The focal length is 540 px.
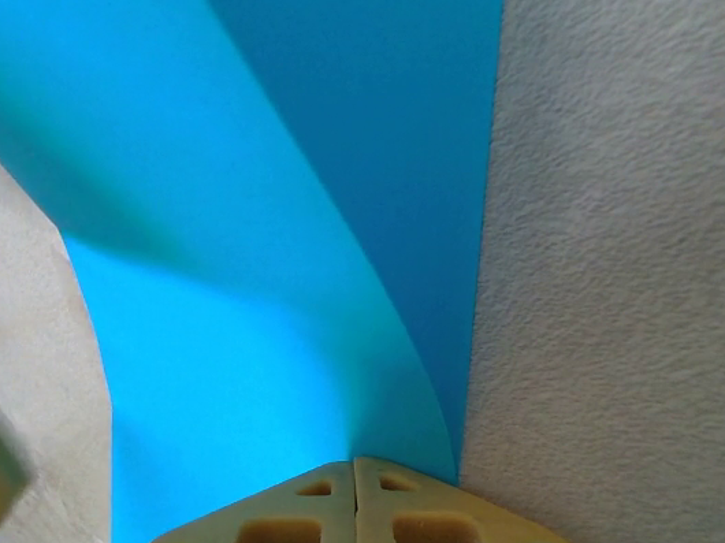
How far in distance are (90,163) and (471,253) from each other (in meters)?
0.08

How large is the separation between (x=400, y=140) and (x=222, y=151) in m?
0.03

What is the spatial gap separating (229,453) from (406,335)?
63mm

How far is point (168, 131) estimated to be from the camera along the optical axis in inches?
3.58

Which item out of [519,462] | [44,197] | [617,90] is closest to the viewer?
[617,90]

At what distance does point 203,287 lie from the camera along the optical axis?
0.10 metres

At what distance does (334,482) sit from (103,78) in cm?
8.1

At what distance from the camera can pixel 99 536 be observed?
196 mm

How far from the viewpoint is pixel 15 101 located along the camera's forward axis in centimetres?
11.9

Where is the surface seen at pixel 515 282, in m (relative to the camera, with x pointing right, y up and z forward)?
(0.018, -0.001, 0.062)

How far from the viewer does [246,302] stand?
0.09 m

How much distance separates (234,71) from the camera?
0.08 m

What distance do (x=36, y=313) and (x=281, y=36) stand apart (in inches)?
5.06

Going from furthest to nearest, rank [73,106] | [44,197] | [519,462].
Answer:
[44,197] → [73,106] → [519,462]

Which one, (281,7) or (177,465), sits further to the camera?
(177,465)

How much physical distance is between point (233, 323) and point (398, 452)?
3.8cm

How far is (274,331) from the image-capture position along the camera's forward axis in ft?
0.30

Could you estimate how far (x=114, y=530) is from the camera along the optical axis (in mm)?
175

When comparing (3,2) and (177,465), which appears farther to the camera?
(177,465)

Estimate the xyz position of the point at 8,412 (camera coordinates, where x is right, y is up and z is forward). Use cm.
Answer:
(-14.1, -5.6, 21.0)

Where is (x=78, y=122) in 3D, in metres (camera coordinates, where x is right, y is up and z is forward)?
(-0.056, 0.029, 0.107)

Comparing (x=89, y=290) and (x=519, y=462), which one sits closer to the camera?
(x=519, y=462)

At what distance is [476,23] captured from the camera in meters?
0.06
